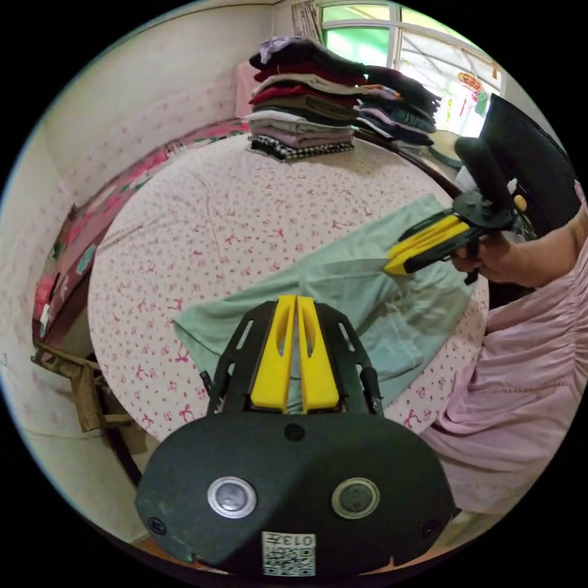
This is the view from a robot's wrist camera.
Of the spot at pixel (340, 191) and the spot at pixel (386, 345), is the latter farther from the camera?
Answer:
No.
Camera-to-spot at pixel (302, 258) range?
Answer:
25.5 cm.
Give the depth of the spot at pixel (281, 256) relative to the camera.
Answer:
26.5 cm.
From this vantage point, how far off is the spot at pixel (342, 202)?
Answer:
32.8 cm.
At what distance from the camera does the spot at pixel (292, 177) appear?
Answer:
37.1 cm.
